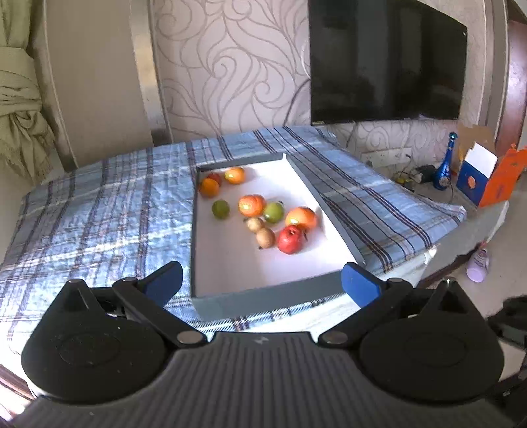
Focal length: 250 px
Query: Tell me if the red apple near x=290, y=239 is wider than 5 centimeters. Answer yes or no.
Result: No.
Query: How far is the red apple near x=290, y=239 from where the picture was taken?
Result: Somewhere near 28.3 centimeters.
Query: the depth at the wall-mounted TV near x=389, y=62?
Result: It's roughly 69.8 centimeters from the lens.
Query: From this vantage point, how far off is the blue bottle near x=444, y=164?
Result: Approximately 99.7 centimeters.
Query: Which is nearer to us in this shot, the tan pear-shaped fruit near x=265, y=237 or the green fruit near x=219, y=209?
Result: The tan pear-shaped fruit is the nearer one.
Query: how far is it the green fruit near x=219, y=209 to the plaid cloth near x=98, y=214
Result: Looks like 27.0 centimeters.
